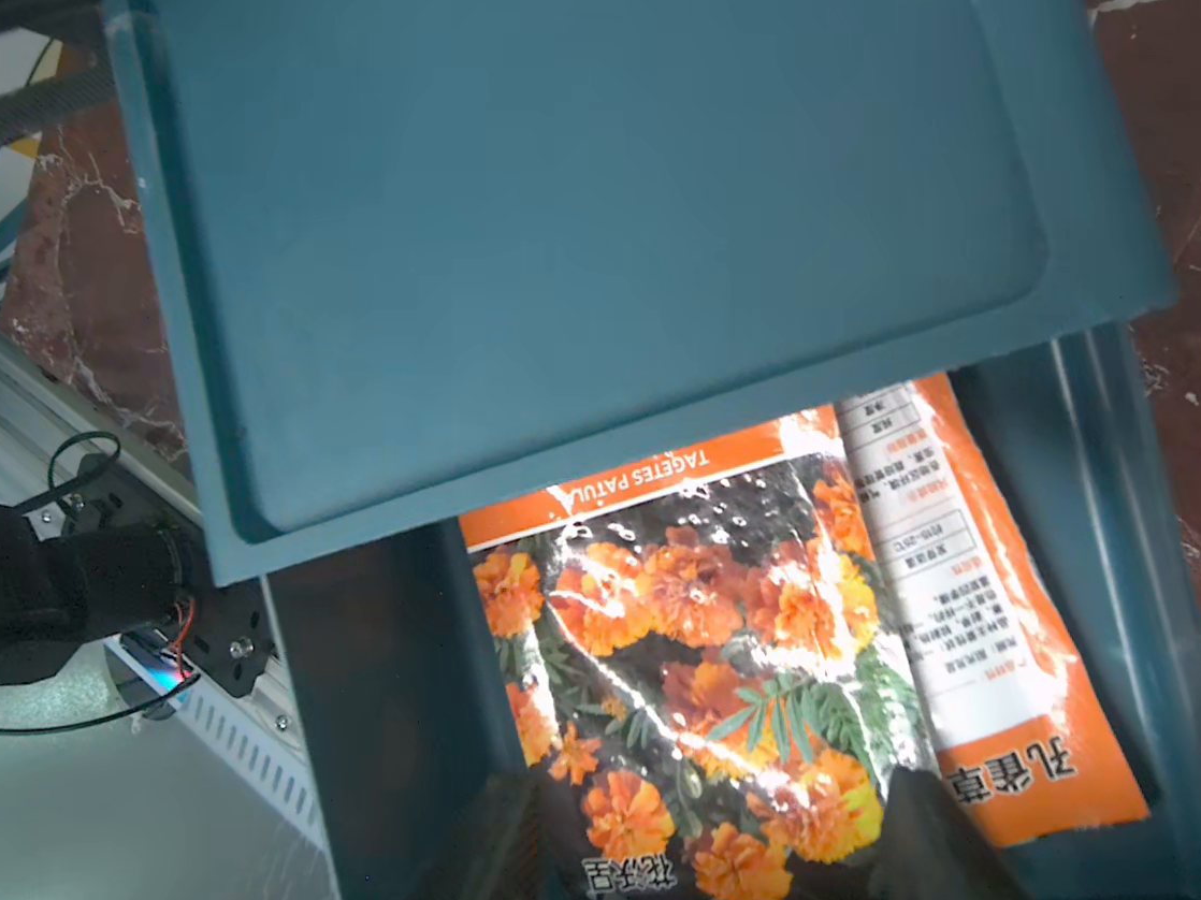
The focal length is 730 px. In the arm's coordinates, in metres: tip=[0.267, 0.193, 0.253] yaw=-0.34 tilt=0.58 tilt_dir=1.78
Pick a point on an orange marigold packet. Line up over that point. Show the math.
Orange marigold packet: pixel (702, 683)
Spot straight below the gripper: (824, 626)
Offset right in the image ≈ -0.032 m
Offset up in the image ≈ -0.018 m
Image right, in the arm's axes = (cos(yaw), sin(yaw)) = (cos(-0.34), sin(-0.34)) = (0.943, -0.333)
Image up, in the arm's axes = (-sin(yaw), cos(yaw)) = (0.333, 0.943)
Move = offset right * image right + offset up * image up = -0.032 * (0.943, -0.333) + (-0.018) * (0.333, 0.943) = (-0.036, -0.006) m
Target = tip + move = (0.267, 0.193) + (-0.036, -0.006) = (0.231, 0.187) m
Length of the move = sqrt((-0.036)^2 + (-0.006)^2) = 0.036 m
Lined up to begin with (within 0.02 m)? 0.036 >= 0.02, so no
